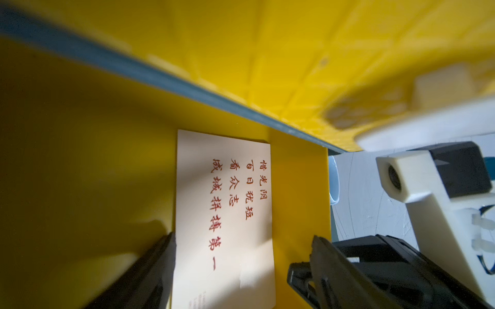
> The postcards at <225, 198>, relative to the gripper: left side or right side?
Left.
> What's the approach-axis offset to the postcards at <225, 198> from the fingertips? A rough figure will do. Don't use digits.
Thirty-four millimetres.
